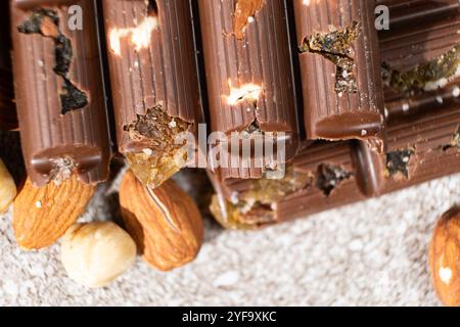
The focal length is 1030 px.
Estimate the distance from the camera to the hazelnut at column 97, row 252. 0.187 meters
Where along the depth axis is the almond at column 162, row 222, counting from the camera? 0.188 meters
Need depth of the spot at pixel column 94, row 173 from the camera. 0.173 meters
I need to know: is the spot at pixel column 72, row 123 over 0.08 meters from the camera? yes
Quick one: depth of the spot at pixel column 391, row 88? 0.189 meters
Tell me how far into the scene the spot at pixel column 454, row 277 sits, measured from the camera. 0.194 meters
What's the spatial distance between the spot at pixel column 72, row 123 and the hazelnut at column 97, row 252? 0.028 meters
